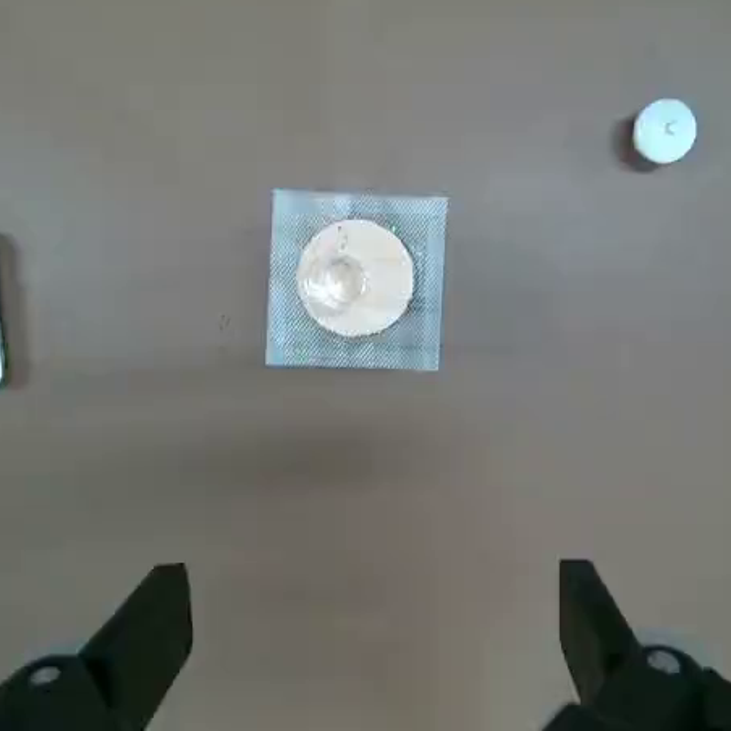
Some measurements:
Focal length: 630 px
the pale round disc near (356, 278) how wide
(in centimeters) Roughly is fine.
8

